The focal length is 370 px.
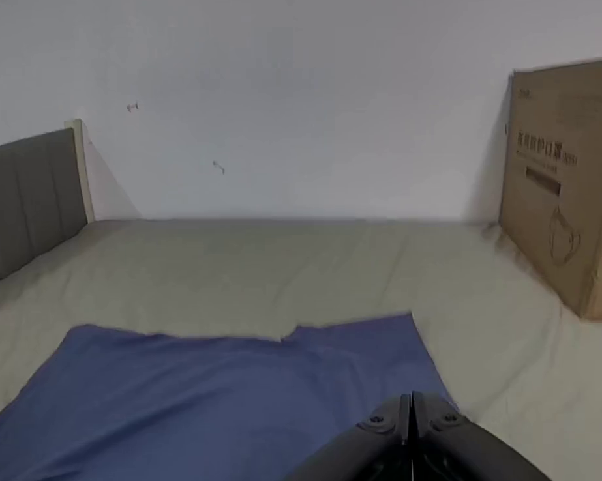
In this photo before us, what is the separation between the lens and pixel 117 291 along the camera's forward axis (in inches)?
31.39

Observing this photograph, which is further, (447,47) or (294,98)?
(294,98)

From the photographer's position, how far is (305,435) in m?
0.410

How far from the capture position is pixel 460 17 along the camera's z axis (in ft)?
2.939

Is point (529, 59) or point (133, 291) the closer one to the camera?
point (133, 291)

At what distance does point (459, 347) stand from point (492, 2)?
0.995 metres

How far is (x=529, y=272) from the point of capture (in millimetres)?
734

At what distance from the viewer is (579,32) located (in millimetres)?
800

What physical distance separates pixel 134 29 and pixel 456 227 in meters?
1.285

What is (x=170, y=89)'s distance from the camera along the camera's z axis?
3.822 ft

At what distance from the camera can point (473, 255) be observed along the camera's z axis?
2.797 ft

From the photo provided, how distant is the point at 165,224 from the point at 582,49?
1.485m

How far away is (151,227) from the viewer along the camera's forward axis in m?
1.225

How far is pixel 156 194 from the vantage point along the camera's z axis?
130.9cm

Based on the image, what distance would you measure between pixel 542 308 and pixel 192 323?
0.660 metres

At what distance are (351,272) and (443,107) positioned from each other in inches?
23.30

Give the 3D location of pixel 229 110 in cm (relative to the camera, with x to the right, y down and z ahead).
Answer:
(-24.3, -40.5, 114.9)

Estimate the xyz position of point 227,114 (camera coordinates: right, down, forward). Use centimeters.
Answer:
(-25.0, -39.4, 115.5)

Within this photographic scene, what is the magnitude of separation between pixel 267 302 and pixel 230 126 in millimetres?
675

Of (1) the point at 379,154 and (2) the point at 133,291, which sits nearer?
(2) the point at 133,291

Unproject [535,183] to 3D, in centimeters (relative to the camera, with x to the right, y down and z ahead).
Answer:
(57.2, -14.6, 77.8)
